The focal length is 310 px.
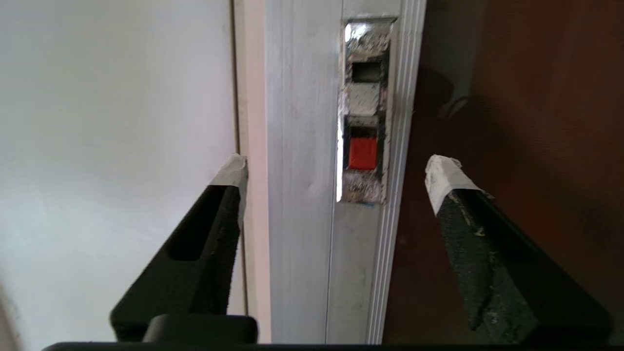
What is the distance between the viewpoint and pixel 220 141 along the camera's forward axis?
39.2 cm

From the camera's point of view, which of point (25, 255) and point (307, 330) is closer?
point (307, 330)

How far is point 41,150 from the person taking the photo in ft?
1.45

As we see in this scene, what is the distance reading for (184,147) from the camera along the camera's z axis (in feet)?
1.32

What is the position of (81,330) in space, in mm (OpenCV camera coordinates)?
(-397, 267, 536)

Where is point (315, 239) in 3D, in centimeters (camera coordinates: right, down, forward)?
(0.1, 3.3, 16.4)

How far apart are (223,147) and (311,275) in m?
0.26

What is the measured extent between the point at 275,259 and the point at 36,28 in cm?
44.3

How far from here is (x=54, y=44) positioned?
388 mm

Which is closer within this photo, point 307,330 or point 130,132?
point 307,330

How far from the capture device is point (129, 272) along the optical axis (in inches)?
18.99

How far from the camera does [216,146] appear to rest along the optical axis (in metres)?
0.40

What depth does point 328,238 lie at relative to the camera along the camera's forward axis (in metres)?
0.16

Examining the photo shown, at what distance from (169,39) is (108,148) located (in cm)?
17.4

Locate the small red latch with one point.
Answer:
(363, 153)

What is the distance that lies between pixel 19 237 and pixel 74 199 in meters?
0.14

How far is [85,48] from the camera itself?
1.255 feet
